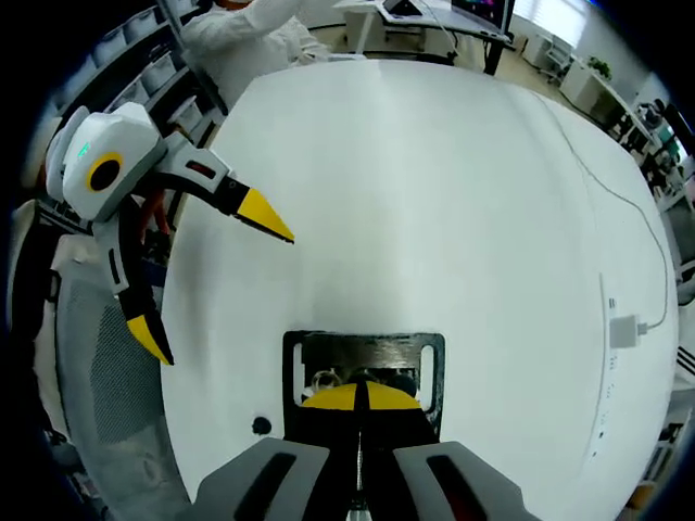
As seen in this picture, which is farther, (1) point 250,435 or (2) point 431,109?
(2) point 431,109

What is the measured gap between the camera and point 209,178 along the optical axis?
4.85 inches

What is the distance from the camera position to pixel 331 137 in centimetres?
24.6

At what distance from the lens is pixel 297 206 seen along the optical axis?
0.22 meters

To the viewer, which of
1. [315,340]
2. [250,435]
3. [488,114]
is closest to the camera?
[315,340]

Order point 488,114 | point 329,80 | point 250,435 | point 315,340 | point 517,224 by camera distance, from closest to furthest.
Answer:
point 315,340 < point 250,435 < point 517,224 < point 488,114 < point 329,80

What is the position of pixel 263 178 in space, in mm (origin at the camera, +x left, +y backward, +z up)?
(111, -236, 115)

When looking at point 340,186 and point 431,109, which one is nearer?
point 340,186

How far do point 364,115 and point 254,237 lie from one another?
21.2 centimetres

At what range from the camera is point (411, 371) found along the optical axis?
0.450 ft

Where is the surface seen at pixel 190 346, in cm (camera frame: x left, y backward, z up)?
(18.2, -19.3, -7.6)

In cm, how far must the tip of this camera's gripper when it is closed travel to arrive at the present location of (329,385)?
2.5

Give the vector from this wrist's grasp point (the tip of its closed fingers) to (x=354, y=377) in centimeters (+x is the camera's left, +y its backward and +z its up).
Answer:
(0.6, -1.2, -0.2)

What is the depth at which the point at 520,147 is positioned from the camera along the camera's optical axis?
232 mm

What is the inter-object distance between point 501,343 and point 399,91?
14.46 inches

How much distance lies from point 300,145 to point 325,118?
0.06 meters

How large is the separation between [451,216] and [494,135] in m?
0.18

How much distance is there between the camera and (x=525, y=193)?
0.21 metres

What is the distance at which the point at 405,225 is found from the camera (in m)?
0.21

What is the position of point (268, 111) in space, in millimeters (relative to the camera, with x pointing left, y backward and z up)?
(142, -276, 263)

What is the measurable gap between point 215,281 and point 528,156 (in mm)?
429

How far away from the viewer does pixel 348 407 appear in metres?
0.08

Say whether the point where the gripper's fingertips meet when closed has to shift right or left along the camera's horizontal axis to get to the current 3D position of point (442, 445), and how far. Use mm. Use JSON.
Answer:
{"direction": "right", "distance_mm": 22}

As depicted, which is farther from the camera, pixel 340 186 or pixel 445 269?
pixel 340 186

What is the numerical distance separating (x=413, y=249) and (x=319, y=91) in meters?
0.31

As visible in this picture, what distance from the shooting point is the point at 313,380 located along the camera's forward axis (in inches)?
5.42

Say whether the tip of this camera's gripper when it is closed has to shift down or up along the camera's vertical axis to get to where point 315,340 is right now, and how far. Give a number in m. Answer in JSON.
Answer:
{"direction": "up", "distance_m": 0.020}
